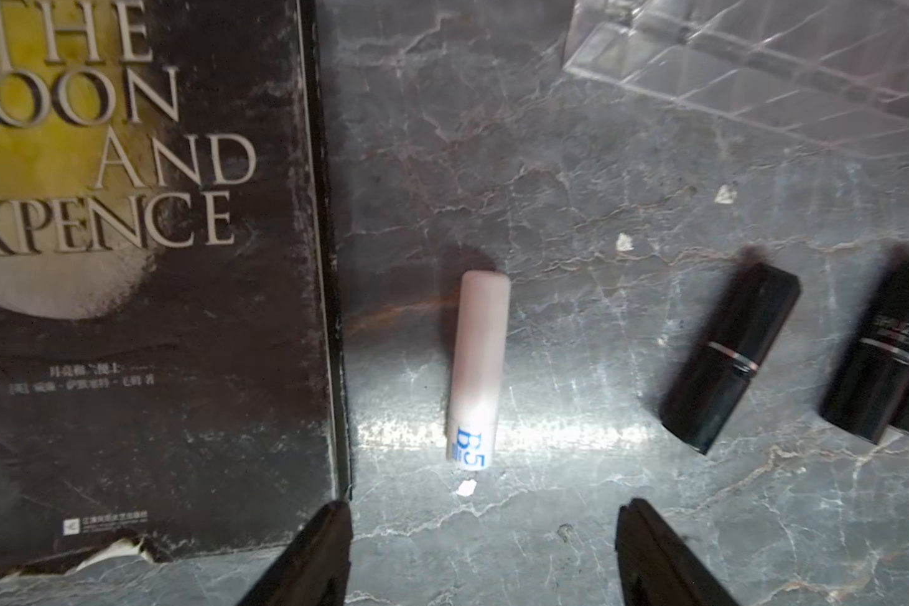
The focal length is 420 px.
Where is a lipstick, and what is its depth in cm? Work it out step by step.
Position in the image: (752, 313)
Edges: (680, 439), (778, 269)
Span in the image = √((778 − 680)² + (439 − 269)²) = 196 px
Real span ≈ 7.4 cm
Depth = focal length × real span ÷ span in the image = 420 × 7.4 ÷ 196 = 15.9 cm
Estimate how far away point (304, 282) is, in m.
0.136
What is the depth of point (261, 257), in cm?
13.4
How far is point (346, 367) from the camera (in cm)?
16.3
